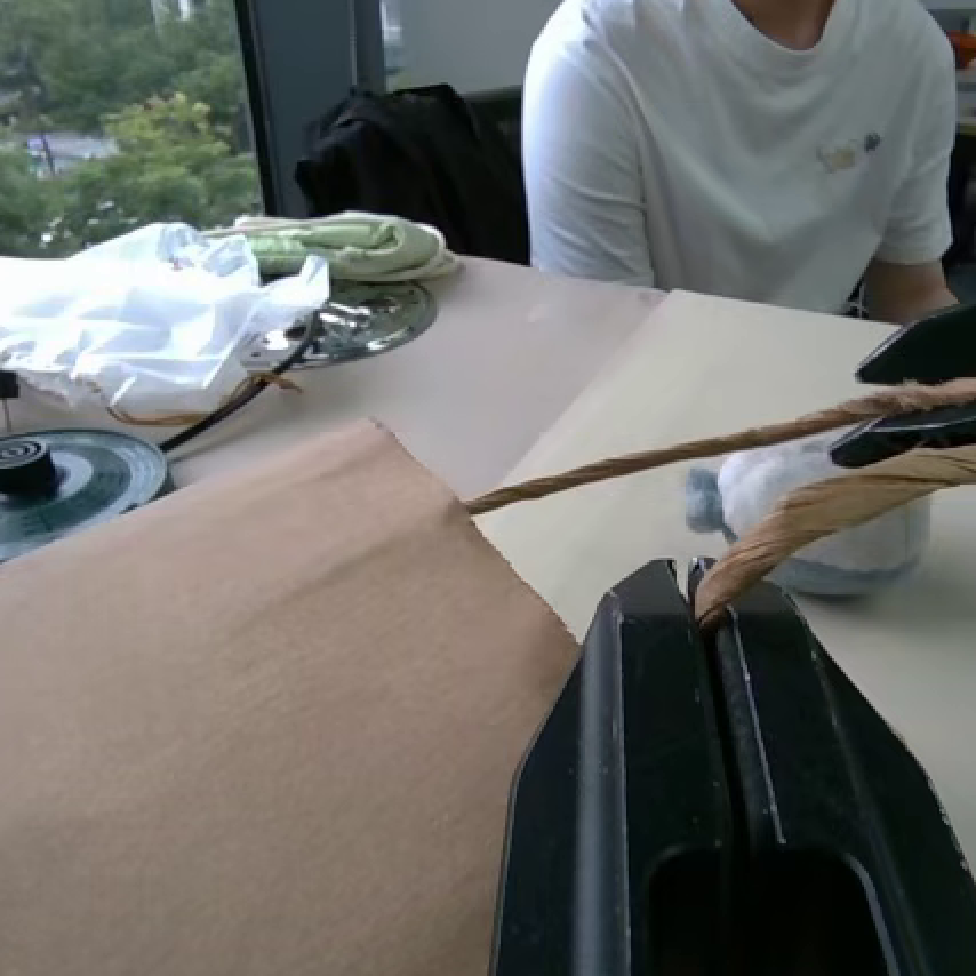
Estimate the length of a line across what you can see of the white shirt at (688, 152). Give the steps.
True size ≈ 41.1 cm
Opposite edges: (524, 152), (949, 152)
Size in pixels = 949 - 524 = 425 px
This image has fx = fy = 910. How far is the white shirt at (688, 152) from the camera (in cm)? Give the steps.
Distance = focal length · true size / size in pixels = 910 · 41.1 / 425 = 88.0 cm
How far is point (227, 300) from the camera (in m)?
0.523
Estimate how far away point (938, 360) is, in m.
0.297
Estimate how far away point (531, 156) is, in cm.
82.6
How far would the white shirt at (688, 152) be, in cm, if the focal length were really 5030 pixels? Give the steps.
Distance = focal length · true size / size in pixels = 5030 · 41.1 / 425 = 486.4 cm
